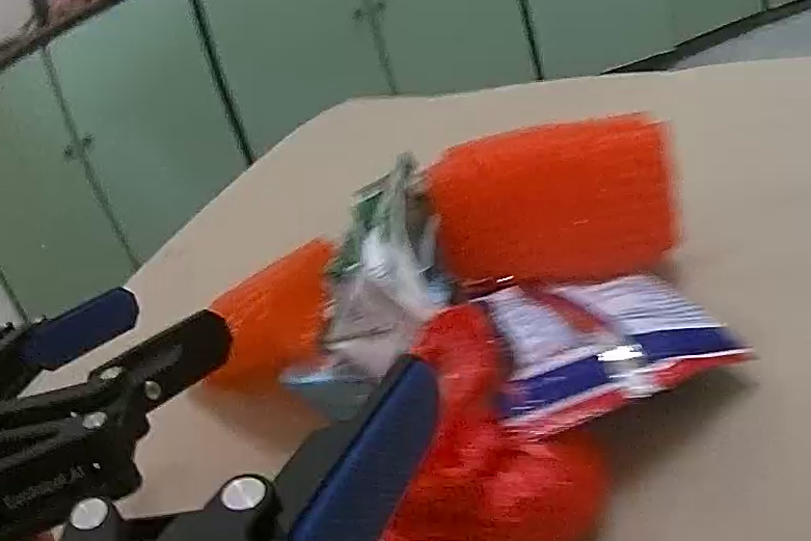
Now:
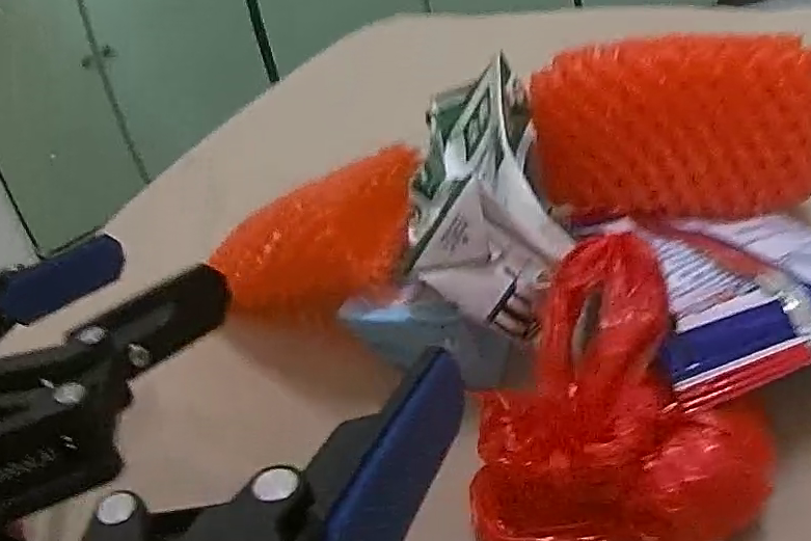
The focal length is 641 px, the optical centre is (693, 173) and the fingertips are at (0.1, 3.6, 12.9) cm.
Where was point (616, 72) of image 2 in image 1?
[492, 162]
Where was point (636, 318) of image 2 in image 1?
[472, 371]
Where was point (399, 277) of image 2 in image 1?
[323, 347]
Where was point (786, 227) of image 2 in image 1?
[641, 286]
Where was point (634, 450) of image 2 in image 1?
[478, 473]
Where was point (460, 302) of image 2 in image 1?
[368, 365]
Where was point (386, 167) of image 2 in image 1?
[308, 259]
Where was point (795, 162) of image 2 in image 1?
[647, 228]
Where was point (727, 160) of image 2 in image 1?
[589, 231]
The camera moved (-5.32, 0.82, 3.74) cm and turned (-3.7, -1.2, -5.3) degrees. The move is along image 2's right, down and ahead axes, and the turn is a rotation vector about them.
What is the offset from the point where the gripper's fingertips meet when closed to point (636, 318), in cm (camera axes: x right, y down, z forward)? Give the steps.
Match in image 1: (472, 371)
Lens distortion: too large to triangulate
Depth ≈ 14.3 cm
Right of the camera = (x - centre x) × depth / focal length = (636 - 693) × 14.3 / 641 = -1.3 cm
Down from the camera = (y - centre y) × depth / focal length = (318 - 173) × 14.3 / 641 = 3.2 cm
Offset = (right, down, depth) - fingertips = (-1.3, 3.2, 14.3) - (0.1, 3.6, 12.9) = (-1.4, -0.4, 1.4) cm
Between the fingers? maybe
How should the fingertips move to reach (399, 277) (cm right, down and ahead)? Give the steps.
Match in image 1: (323, 347)
Lens distortion: too large to triangulate
Depth ≈ 18.1 cm
Right of the camera ≈ -9.1 cm
Down from the camera ≈ 3.2 cm
Offset = (right, down, depth) - fingertips = (-9.1, 3.2, 18.1) - (0.1, 3.6, 12.9) = (-9.2, -0.4, 5.2) cm
Between the fingers? no
